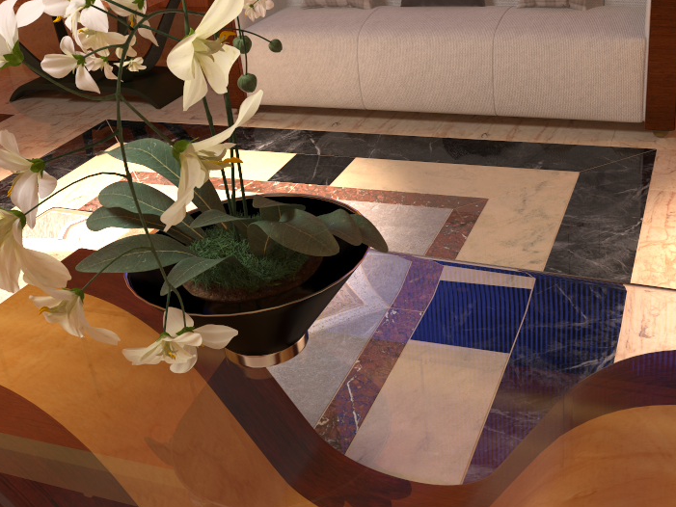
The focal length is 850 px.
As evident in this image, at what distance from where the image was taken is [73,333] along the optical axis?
2.76 feet

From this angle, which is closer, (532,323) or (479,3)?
(532,323)

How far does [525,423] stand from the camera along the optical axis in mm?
1037

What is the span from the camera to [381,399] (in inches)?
43.7

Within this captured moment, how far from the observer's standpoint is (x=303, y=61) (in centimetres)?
332

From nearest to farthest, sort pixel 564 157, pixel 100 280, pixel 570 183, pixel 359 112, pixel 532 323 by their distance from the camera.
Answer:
pixel 532 323, pixel 100 280, pixel 570 183, pixel 564 157, pixel 359 112

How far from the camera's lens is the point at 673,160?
2766mm

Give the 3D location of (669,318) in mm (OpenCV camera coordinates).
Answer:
(466, 92, 1184)

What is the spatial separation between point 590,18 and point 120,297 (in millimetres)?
2177

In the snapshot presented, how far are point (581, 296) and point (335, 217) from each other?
1.38ft

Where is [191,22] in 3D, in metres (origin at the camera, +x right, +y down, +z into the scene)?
(-0.75, -1.18, 4.37)

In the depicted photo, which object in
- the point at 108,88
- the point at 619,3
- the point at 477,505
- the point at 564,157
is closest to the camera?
the point at 477,505

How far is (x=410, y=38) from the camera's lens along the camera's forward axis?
312cm

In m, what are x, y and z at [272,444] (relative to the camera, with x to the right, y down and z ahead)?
(-0.08, 0.23, 1.06)

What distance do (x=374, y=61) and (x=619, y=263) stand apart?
1.36 meters

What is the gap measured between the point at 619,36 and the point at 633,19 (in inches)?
6.6

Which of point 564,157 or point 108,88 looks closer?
point 564,157

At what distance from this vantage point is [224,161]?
86 centimetres

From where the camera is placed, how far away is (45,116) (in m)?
3.88

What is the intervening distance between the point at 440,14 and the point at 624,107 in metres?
0.78

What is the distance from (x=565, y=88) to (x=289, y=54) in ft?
3.56

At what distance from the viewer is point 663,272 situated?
219 cm

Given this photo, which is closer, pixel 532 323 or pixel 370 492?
pixel 370 492
